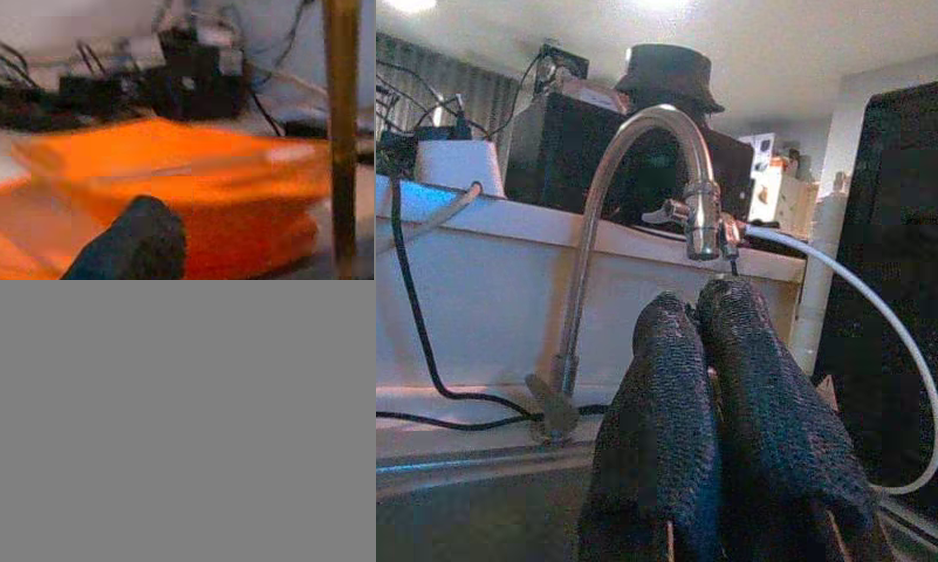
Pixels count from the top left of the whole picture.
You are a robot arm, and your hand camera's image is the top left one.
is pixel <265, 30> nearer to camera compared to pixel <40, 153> no
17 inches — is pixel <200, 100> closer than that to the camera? no
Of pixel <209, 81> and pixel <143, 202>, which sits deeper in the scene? pixel <209, 81>
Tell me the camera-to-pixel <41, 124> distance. 24.7 inches
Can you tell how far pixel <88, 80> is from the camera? 24.0 inches
